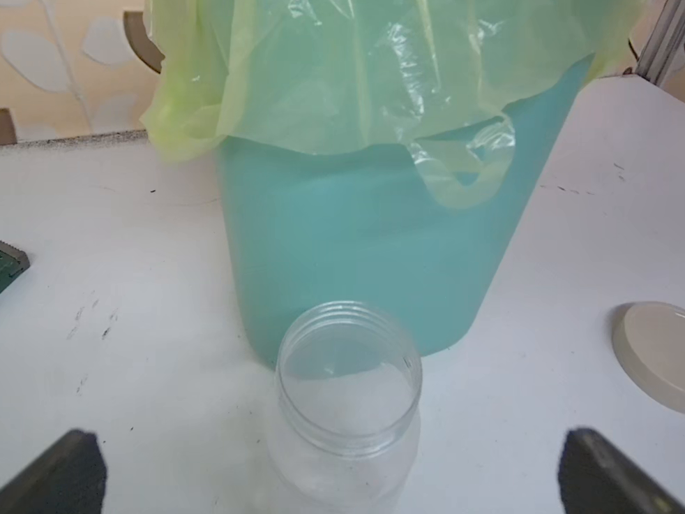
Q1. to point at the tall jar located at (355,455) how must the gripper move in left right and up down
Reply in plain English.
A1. 0.3 inches right and 3.1 inches down in the gripper's frame.

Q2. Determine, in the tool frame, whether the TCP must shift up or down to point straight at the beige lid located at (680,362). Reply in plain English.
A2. To aim directly at the beige lid located at (680,362), the end effector must shift, in its own frame, down.

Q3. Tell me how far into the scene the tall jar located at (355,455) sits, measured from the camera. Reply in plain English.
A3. It's about 7.1 inches away.

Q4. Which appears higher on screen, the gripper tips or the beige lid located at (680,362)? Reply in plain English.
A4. In the image, the beige lid located at (680,362) appears higher than the gripper tips.

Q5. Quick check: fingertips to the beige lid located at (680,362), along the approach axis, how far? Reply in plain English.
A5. 7.3 inches ahead.

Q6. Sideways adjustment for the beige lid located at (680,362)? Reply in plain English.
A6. My estimate is 9.9 inches right.

